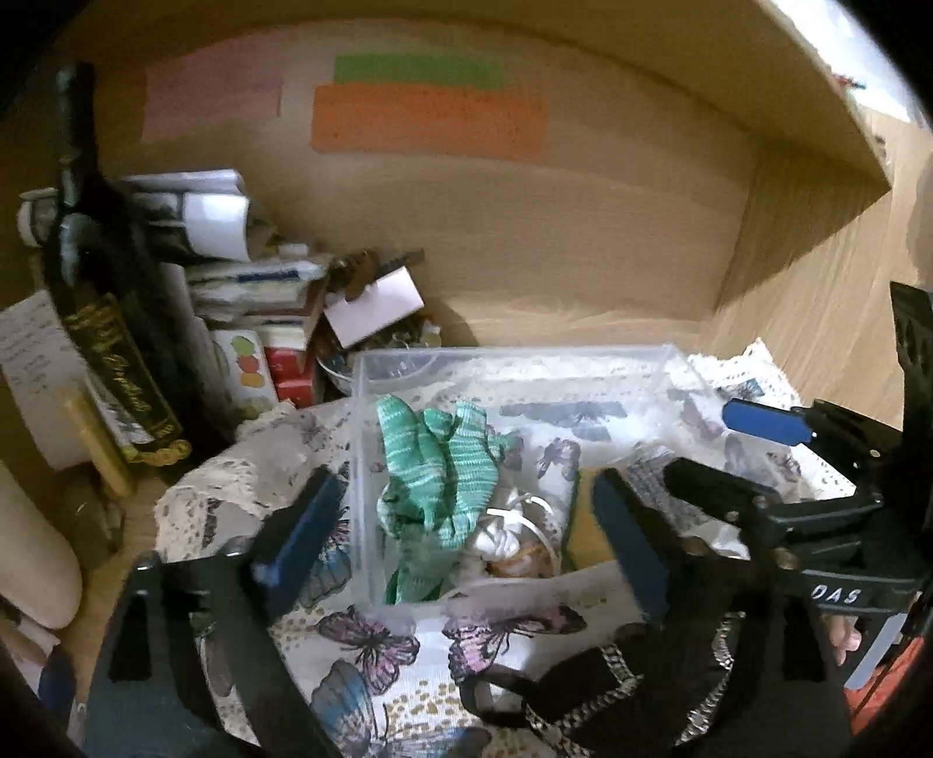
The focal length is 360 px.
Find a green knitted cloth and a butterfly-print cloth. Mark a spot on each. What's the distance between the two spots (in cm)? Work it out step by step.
Green knitted cloth: at (442, 459), depth ≈ 15.5 cm
Butterfly-print cloth: at (354, 656), depth ≈ 13.4 cm
Gap in the image plane ≈ 11.5 cm
Depth gap = 15.5 - 13.4 = 2.1 cm
Straight-line distance = √(gap in the image plane² + depth gap²) = √(11.5² + 2.1²) = 11.7 cm
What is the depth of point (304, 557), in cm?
8.2
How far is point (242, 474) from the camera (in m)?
0.159
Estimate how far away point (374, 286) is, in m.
0.257
